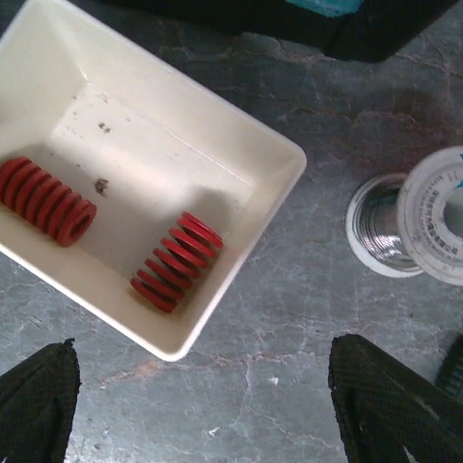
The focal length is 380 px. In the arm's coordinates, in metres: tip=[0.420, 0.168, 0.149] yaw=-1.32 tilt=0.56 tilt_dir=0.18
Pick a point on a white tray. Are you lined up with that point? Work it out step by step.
White tray: at (63, 79)
Spot straight below the gripper: (188, 318)
Gap right in the picture ≈ -0.071 m
Gap up in the picture ≈ 0.129 m
Picture right, in the arm's axes = (cos(yaw), sin(yaw)) = (cos(-1.32), sin(-1.32)) = (0.248, -0.969)
Picture up, in the arm's axes = (-sin(yaw), cos(yaw)) = (0.969, 0.248)
Move = gap right · picture right + gap up · picture up = -0.071 · (0.248, -0.969) + 0.129 · (0.969, 0.248) = (0.107, 0.101) m
Goal = tip + move = (0.420, 0.168) + (0.107, 0.101) = (0.527, 0.269) m
Distance to move = √(0.107² + 0.101²) = 0.147 m
Lined up (within 0.02 m)? 0.147 ≥ 0.02, so no
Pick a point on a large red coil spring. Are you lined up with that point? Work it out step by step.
Large red coil spring: at (26, 188)
Spot straight below the gripper: (188, 318)
Gap right in the picture ≈ -0.088 m
Gap up in the picture ≈ 0.065 m
Picture right, in the arm's axes = (cos(yaw), sin(yaw)) = (cos(-1.32), sin(-1.32)) = (0.248, -0.969)
Picture up, in the arm's axes = (-sin(yaw), cos(yaw)) = (0.969, 0.248)
Move = gap right · picture right + gap up · picture up = -0.088 · (0.248, -0.969) + 0.065 · (0.969, 0.248) = (0.041, 0.101) m
Goal = tip + move = (0.420, 0.168) + (0.041, 0.101) = (0.461, 0.269) m
Distance to move = √(0.041² + 0.101²) = 0.109 m
Lined up (within 0.02 m)? 0.109 ≥ 0.02, so no
